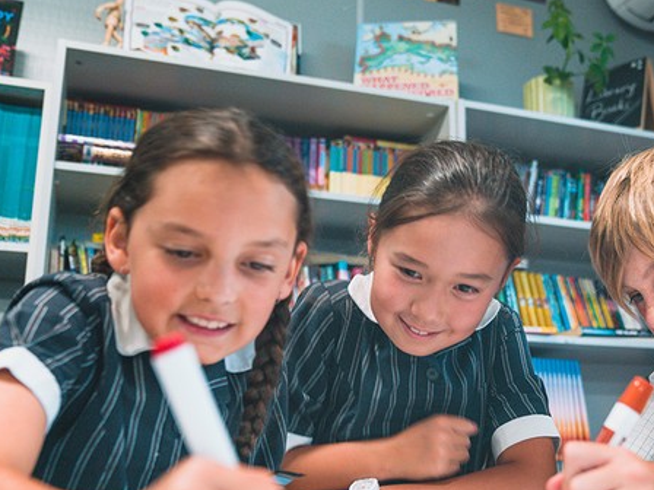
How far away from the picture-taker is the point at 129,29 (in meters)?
2.39

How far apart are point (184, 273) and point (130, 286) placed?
0.25ft

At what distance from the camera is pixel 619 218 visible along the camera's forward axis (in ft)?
3.59

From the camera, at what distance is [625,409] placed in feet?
2.01

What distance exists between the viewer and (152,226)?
743 mm

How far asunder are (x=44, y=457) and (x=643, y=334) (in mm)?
2203

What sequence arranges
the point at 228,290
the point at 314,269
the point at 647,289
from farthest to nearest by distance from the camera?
the point at 314,269 → the point at 647,289 → the point at 228,290

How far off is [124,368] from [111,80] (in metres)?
1.76

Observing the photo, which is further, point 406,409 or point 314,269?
point 314,269

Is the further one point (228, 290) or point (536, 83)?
point (536, 83)

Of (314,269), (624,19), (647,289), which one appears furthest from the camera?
(624,19)

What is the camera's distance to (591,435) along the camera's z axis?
267cm

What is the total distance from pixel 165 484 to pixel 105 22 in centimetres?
248

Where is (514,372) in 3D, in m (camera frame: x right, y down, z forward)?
(0.31, 0.21, 1.24)

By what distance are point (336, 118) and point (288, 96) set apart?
205 mm

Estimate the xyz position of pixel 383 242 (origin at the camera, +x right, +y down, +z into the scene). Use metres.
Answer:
(0.09, 0.00, 1.19)

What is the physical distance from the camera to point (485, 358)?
4.12ft

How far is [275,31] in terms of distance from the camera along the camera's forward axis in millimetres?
2570

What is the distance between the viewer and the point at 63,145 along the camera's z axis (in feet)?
7.23

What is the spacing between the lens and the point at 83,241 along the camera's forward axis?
2.41m

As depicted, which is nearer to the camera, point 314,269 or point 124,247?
point 124,247

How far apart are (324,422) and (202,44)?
1.54 meters

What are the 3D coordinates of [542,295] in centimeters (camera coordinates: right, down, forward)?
(72, 17, 253)
